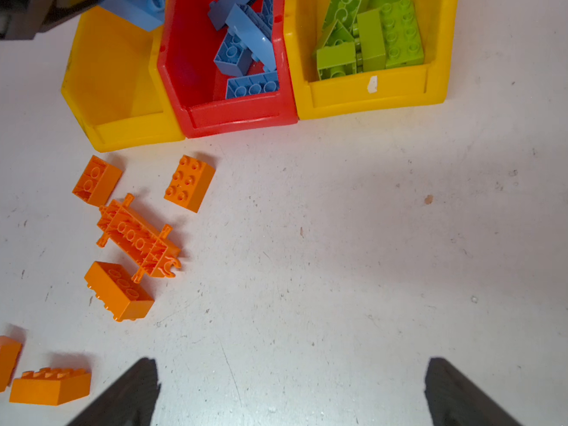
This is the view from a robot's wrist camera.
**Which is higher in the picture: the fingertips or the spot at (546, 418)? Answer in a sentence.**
In the picture, the fingertips appear higher than the spot at (546, 418).

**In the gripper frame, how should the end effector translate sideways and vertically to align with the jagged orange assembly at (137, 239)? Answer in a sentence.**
It's 5.9 inches to the left and 2.7 inches down.

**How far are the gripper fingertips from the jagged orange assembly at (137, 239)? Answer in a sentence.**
Distance is 9.9 inches.

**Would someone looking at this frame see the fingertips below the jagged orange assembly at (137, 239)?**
Yes.

